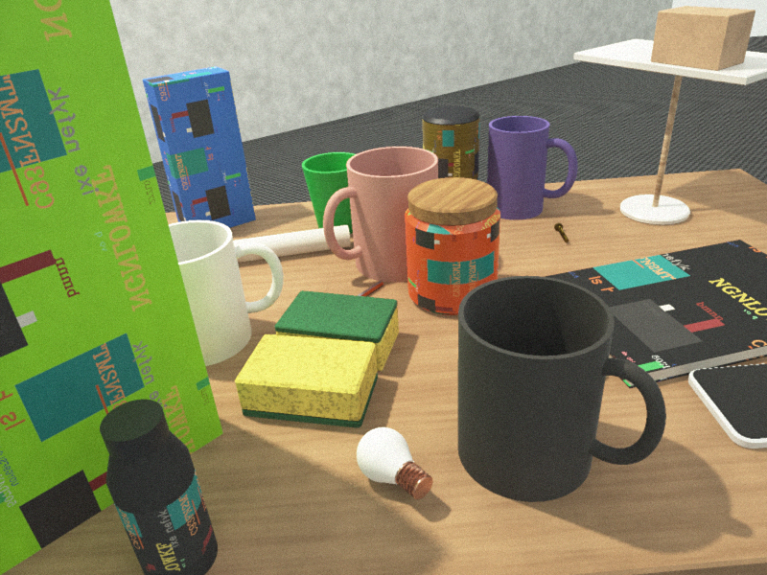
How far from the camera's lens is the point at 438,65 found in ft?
12.173

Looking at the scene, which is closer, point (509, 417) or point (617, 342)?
point (509, 417)

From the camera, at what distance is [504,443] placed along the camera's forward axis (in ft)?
1.170

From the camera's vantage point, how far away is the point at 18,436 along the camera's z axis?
333mm

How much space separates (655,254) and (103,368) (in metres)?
0.533

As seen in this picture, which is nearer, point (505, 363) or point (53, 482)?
point (505, 363)

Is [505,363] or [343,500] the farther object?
[343,500]

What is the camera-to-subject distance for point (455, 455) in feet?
1.348

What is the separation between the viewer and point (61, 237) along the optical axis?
31.5 centimetres

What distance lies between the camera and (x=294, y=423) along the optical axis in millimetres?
447

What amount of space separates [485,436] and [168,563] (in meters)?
0.190

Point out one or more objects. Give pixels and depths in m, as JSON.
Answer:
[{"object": "box", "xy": [201, 146], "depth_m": 0.693}, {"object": "sponge", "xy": [342, 320], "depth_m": 0.498}]

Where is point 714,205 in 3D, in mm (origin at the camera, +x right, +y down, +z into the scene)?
(397, -98, 729)

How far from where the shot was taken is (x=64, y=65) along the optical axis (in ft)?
0.953

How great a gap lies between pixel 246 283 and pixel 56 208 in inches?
12.85

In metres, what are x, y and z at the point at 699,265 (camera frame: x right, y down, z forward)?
(0.303, -0.021, 0.584)

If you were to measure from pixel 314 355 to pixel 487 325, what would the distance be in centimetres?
13.6

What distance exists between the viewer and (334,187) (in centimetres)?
67.6
